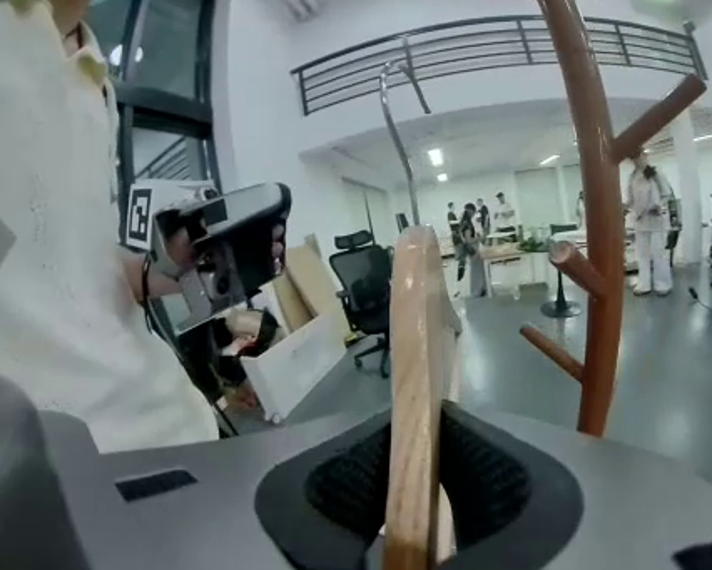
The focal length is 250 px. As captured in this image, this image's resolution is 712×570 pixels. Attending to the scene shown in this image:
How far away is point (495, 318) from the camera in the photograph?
2520 millimetres

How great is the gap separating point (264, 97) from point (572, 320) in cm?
426.6

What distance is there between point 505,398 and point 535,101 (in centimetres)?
329.9

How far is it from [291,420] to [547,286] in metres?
3.457

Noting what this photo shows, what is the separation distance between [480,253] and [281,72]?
13.118ft

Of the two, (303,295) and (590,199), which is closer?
(590,199)

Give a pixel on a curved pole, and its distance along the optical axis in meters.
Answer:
(592,198), 0.138 meters

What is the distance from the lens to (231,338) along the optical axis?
205.2cm

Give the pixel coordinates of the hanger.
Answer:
[410,396]

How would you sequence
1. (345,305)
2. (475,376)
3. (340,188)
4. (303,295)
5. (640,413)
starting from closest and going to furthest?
(640,413) < (475,376) < (345,305) < (303,295) < (340,188)

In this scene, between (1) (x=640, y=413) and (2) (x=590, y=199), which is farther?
(1) (x=640, y=413)

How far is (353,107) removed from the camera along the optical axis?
3.006 meters

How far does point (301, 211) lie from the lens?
131.87 inches

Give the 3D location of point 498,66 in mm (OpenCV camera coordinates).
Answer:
(1647, -2877, 2248)

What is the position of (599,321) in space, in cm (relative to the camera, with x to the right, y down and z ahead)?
(20.8, 3.5, 15.3)

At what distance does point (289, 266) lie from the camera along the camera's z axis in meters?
2.837

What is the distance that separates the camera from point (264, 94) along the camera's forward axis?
2713 mm

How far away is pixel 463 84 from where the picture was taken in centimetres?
238.2

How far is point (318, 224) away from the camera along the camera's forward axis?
3747 mm
